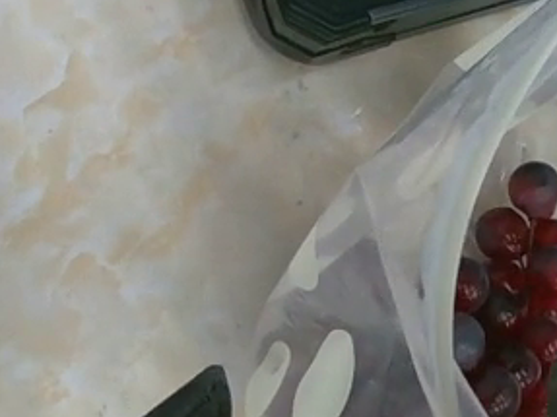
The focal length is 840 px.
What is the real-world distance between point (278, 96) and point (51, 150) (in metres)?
0.08

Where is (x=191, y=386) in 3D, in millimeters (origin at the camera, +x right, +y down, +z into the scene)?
(-14, 29, 135)

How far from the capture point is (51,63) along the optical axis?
311 mm

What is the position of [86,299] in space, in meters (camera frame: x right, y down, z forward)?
(-0.067, 0.033, 0.306)

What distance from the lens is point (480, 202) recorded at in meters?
0.33

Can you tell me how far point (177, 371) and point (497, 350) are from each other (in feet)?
0.38

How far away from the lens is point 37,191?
307 millimetres

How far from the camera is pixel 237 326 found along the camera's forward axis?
0.32m

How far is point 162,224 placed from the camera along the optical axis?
1.028 ft

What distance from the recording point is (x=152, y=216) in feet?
1.03

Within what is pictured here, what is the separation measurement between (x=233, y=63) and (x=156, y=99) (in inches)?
1.26

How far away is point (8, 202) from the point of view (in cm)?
30.4

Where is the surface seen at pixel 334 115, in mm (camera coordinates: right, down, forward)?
(23, -36, 329)

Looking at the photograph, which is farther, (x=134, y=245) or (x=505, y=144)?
(x=505, y=144)

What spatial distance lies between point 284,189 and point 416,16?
0.08m

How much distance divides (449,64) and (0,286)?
0.616ft

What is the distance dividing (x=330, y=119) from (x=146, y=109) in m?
0.07

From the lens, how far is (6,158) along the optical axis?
0.31m

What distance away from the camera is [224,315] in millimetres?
314
